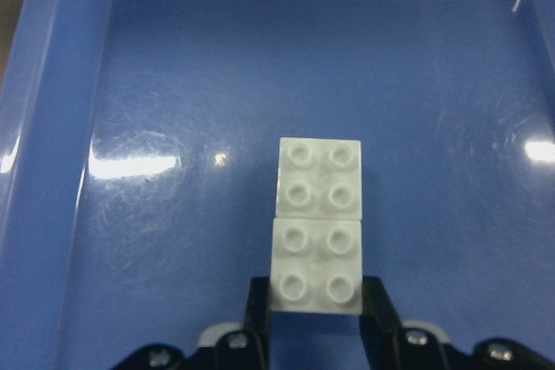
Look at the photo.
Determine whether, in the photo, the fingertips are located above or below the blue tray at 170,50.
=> below
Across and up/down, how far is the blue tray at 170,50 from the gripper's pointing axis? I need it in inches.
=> left by 2.6, up by 4.0
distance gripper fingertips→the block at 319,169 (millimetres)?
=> 51
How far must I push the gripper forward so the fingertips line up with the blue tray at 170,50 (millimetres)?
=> 59
